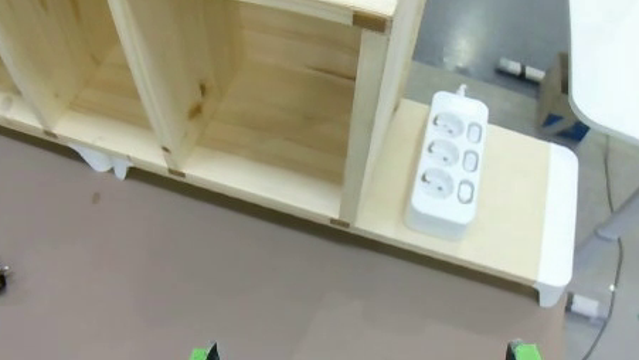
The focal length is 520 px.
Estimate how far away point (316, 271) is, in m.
0.57
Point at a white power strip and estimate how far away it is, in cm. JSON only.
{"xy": [442, 207], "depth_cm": 52.0}
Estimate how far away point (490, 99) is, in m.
1.92
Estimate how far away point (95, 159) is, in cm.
59.2
